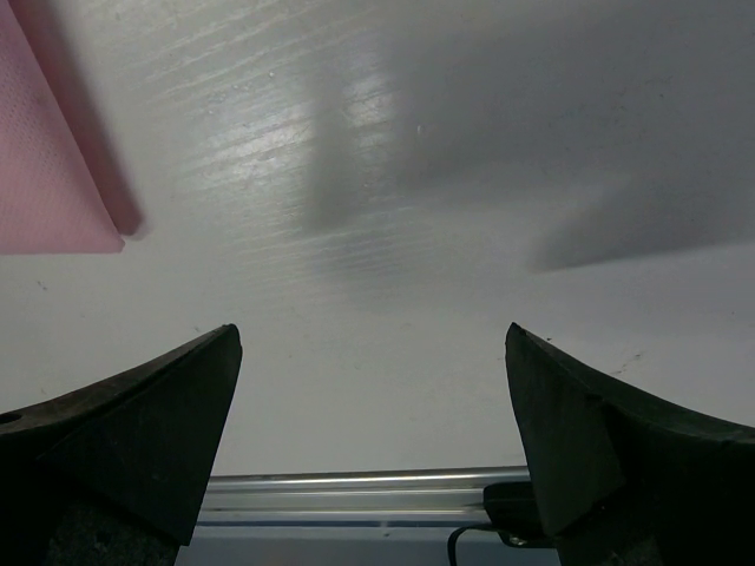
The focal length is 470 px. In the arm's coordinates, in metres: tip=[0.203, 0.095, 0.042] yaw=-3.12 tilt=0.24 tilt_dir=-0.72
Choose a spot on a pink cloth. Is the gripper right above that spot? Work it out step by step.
Pink cloth: at (53, 212)
Where the gripper would land: (389, 270)
Error right in the image ≈ -0.135 m
Error up in the image ≈ 0.013 m
Image right, in the arm's axes = (cos(yaw), sin(yaw)) = (cos(-3.12), sin(-3.12)) = (-1.000, -0.022)
Image up, in the arm's axes = (-sin(yaw), cos(yaw)) = (0.022, -1.000)
Move = error right × image right + error up × image up = -0.135 × (-1.000, -0.022) + 0.013 × (0.022, -1.000) = (0.135, -0.010) m
Target = tip + move = (0.203, 0.095) + (0.135, -0.010) = (0.338, 0.085) m
Distance to move = √(0.135² + (-0.010)²) = 0.135 m
Lined up (within 0.02 m)? 0.135 ≥ 0.02, so no
